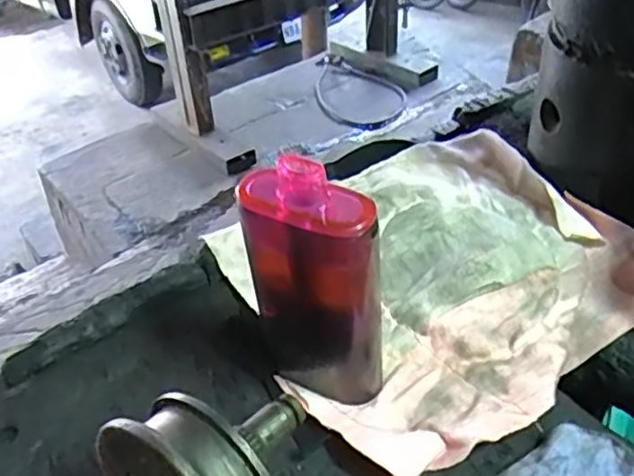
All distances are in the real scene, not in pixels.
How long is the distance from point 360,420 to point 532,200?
0.480ft

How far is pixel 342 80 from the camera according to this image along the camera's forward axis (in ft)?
9.552

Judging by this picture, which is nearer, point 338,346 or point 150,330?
point 338,346

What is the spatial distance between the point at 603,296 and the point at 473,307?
59 millimetres

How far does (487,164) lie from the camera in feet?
1.165

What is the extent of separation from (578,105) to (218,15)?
202.5 centimetres

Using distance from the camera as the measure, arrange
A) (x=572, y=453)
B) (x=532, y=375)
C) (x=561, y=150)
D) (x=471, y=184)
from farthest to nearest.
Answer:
(x=471, y=184) → (x=561, y=150) → (x=532, y=375) → (x=572, y=453)

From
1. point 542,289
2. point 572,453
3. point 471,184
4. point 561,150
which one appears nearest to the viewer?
point 572,453

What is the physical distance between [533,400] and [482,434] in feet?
0.082

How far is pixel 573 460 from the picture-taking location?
225mm

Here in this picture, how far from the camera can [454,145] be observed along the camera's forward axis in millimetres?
366

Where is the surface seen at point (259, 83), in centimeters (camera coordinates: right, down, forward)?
(-24.9, -67.1, 290.9)

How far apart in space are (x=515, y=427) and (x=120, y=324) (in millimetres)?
168

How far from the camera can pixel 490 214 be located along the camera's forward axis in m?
0.316

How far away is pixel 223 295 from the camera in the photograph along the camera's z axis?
30.5 centimetres

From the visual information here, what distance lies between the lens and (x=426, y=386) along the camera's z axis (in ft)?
0.847

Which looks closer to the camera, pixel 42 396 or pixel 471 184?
pixel 42 396

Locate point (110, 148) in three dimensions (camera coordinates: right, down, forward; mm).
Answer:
(-812, -350, 2619)

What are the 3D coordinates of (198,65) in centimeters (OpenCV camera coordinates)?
(-40.9, -59.8, 231.0)

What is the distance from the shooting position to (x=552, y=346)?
0.862 feet

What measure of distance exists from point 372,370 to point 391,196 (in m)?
0.102

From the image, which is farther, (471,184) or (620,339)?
(471,184)

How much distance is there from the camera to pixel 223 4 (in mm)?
2221
